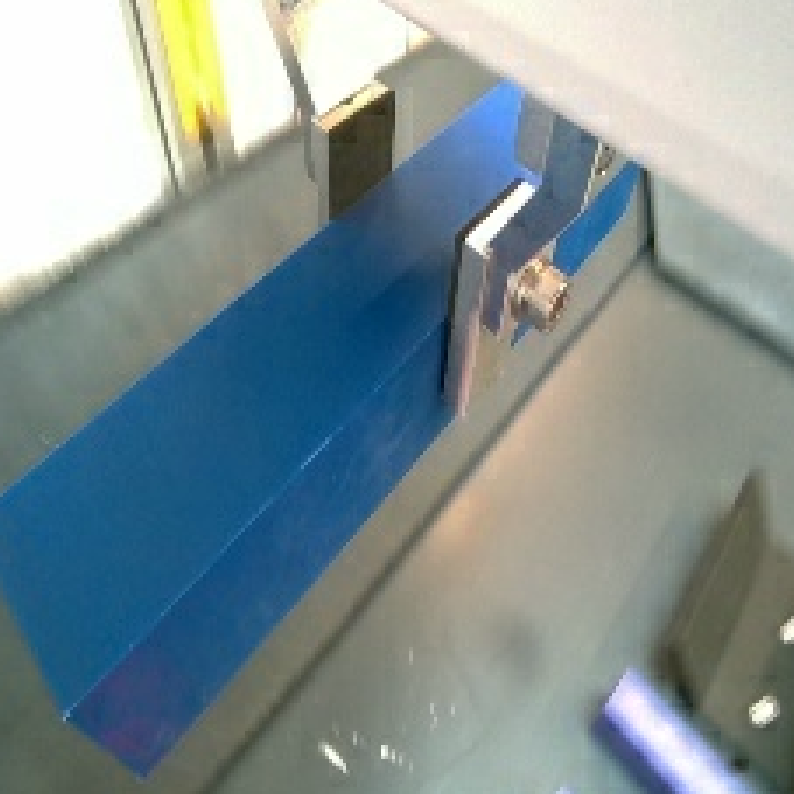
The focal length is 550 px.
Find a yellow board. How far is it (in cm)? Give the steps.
Position in the image: (201, 106)
Opposite edges: (168, 59), (217, 51)
Span in the image = √((217 - 168)² + (59 - 51)²) = 50 px
Actual span ≈ 2.8 cm
Distance from the camera = focal length × actual span / span in the image = 550 × 2.8 / 50 = 30.8 cm
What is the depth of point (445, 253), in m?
0.149
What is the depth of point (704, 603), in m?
0.311
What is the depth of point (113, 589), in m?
0.101
